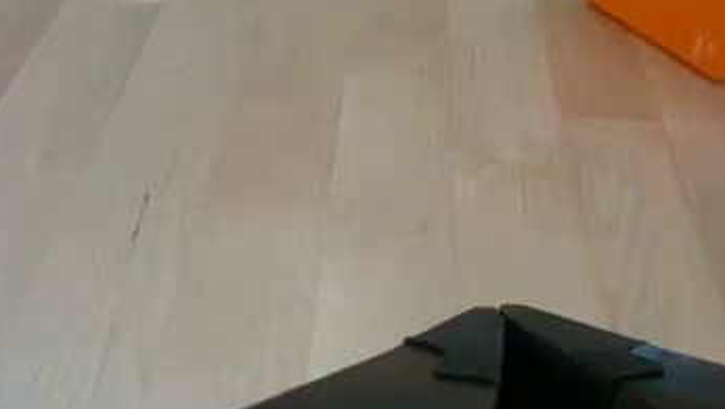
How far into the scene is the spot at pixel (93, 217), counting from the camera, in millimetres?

about 248 mm

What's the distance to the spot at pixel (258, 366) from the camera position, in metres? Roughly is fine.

about 0.21 m

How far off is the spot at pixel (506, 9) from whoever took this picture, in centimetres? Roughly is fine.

about 35 cm

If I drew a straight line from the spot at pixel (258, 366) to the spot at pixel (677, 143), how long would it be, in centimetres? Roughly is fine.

about 20 cm

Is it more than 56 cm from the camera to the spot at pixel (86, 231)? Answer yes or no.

no

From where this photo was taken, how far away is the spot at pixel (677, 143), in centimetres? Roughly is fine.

about 28 cm

